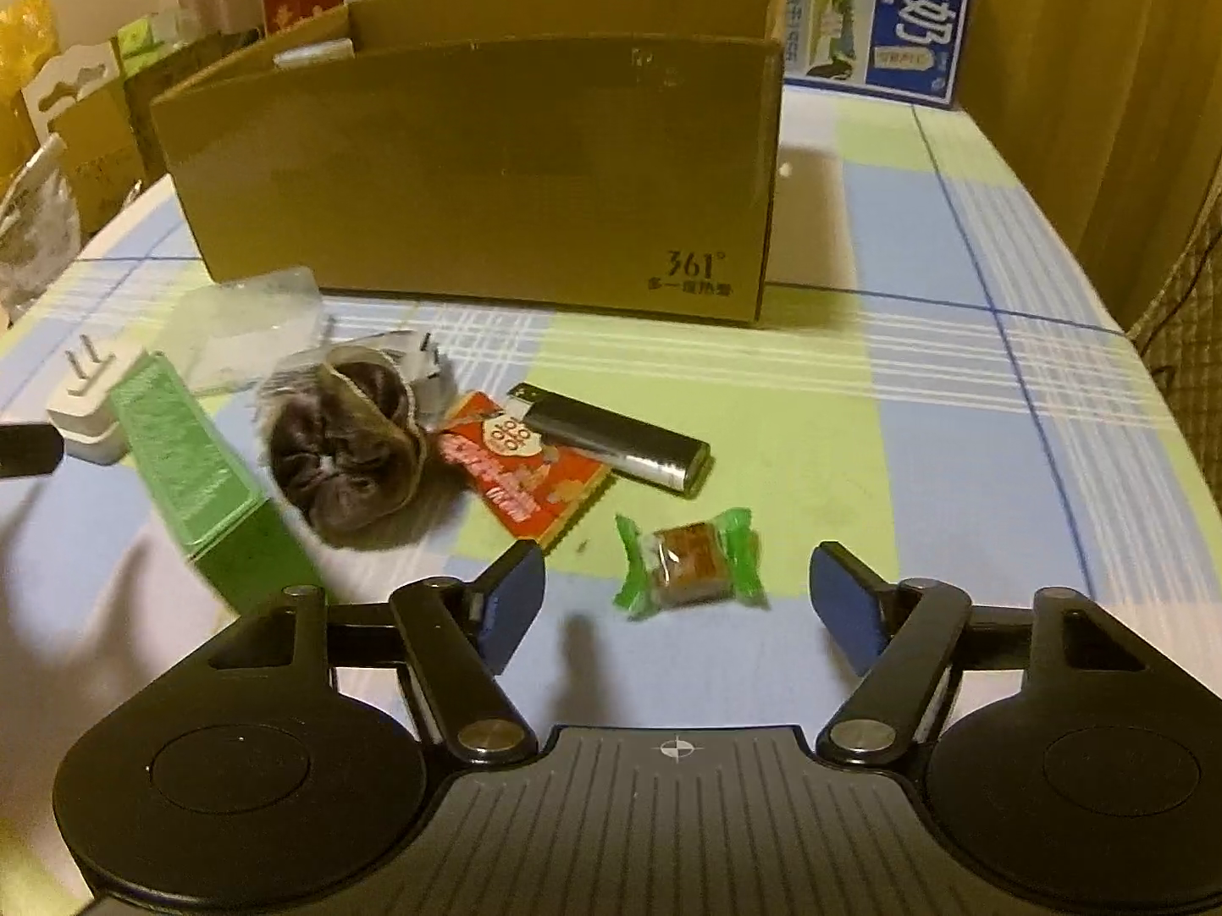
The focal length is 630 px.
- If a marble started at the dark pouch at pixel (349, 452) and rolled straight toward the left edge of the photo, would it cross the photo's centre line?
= no
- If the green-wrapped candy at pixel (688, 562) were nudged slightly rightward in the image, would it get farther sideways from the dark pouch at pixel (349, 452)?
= yes
